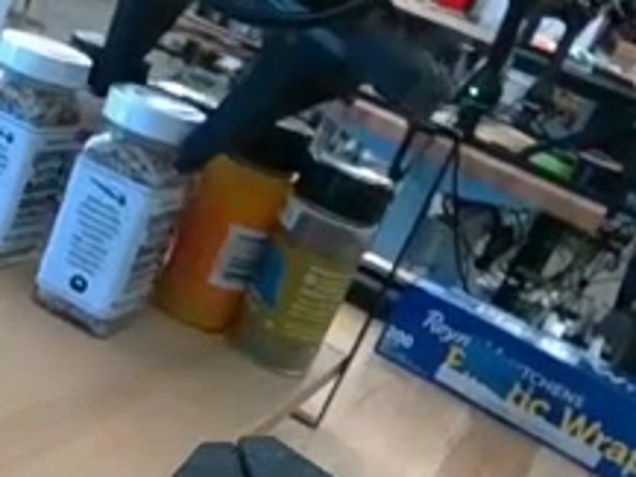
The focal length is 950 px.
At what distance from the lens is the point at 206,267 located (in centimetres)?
45.4

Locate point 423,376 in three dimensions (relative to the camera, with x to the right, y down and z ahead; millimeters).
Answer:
(69, 94, 664)

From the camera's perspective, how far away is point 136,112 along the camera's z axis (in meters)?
0.410

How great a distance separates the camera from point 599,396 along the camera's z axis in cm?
64.0

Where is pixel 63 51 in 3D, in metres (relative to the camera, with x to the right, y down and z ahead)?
(-0.118, -0.087, 0.433)

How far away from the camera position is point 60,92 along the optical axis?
428 mm

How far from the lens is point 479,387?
2.147 ft

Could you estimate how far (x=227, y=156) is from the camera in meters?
0.463

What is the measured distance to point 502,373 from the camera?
649 millimetres

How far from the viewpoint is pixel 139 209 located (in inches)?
16.46

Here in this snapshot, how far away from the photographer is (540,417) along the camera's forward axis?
643 mm

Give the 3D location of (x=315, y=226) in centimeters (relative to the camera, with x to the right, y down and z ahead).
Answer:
(-0.3, -0.5, 44.7)
